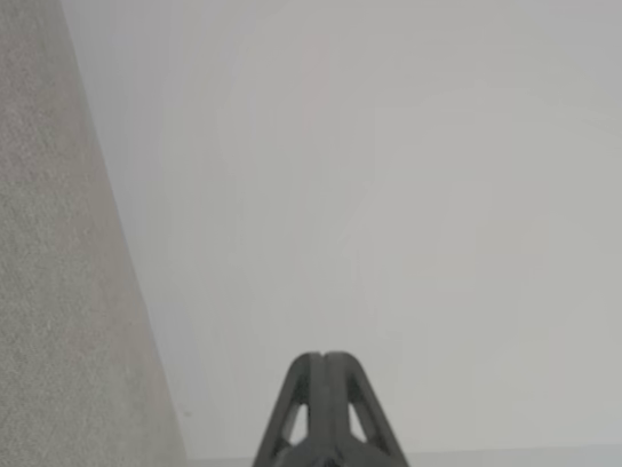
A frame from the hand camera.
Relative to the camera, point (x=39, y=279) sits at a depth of 0.279 meters.
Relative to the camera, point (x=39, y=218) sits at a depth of 0.286 meters.
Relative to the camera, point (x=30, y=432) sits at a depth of 0.255 meters.
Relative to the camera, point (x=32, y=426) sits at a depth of 0.258 meters.
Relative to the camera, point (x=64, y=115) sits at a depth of 0.331 meters.
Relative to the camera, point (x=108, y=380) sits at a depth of 0.347 meters.
